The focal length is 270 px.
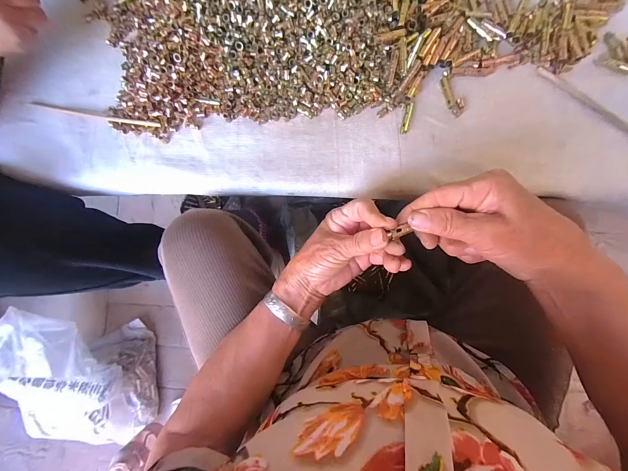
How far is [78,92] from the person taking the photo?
390 mm

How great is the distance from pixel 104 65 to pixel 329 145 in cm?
34.9

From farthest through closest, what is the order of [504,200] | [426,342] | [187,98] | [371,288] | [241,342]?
[371,288] → [187,98] → [426,342] → [241,342] → [504,200]

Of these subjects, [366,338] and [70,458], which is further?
[70,458]

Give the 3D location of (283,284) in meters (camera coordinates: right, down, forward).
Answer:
(-0.034, 0.055, 0.300)

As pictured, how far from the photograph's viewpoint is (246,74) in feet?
1.141

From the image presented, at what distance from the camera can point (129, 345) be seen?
29.17 inches

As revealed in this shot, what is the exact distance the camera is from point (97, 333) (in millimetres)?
764

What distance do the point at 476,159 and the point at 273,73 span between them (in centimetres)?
27.5

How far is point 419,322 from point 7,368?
822 mm

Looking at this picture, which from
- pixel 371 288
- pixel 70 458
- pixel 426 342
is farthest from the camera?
pixel 70 458

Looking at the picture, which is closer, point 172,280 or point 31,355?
point 172,280

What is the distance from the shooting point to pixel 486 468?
0.530 ft

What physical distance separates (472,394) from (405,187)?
22.3 cm

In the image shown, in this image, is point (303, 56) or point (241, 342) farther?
point (303, 56)

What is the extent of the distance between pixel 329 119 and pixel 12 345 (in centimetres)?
84.0

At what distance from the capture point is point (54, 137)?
15.03 inches

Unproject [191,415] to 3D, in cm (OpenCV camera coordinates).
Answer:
(-11.6, 17.1, 25.7)

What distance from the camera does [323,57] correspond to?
0.338m

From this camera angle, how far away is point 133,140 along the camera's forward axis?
372 mm

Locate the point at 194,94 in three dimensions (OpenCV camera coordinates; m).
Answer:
(-0.160, -0.188, 0.362)

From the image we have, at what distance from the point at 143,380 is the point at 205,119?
72.6 centimetres

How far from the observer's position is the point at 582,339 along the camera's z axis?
0.708 ft
